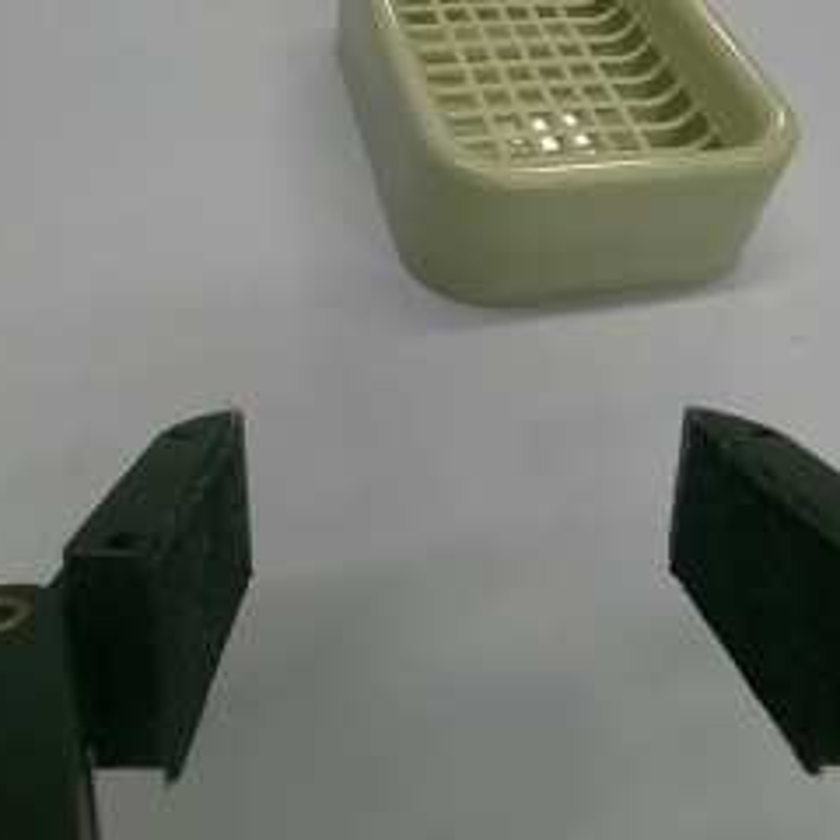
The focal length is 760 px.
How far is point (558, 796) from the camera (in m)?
0.116
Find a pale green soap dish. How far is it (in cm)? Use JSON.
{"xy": [579, 127], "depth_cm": 18.5}
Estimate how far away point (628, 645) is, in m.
0.130
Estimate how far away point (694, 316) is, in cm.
17.3
